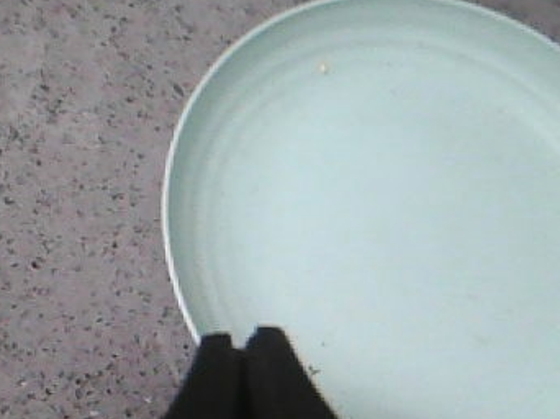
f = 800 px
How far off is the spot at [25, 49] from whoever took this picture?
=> 30.0 centimeters
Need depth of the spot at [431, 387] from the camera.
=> 28.2 centimeters
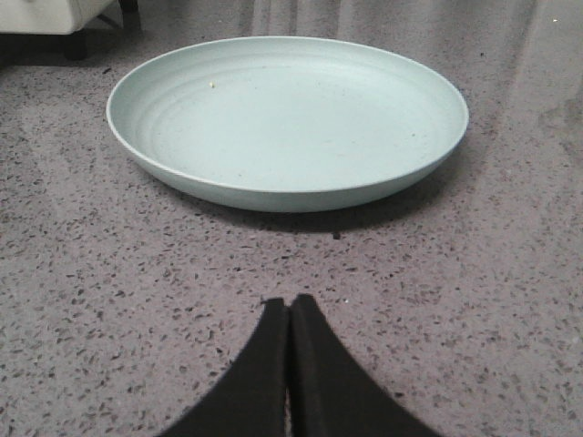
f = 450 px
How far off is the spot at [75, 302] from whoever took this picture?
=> 16.8 centimeters
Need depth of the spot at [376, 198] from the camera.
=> 20.1 centimeters
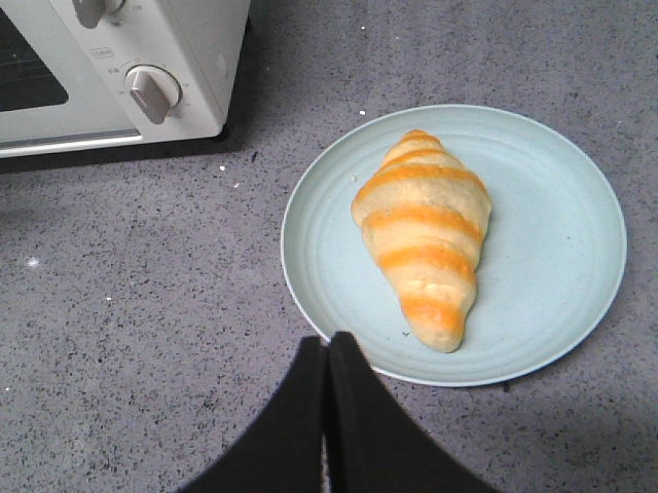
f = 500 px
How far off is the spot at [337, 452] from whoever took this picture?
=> 8.5 centimeters
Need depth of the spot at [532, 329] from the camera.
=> 27.9 centimeters
